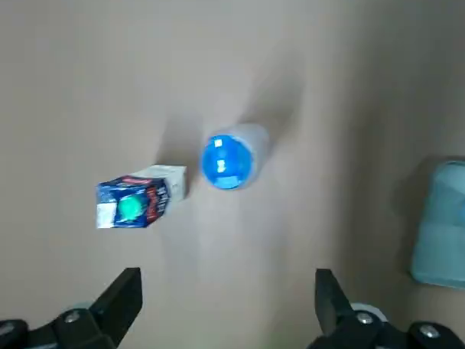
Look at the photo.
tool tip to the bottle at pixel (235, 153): 0.213 m.
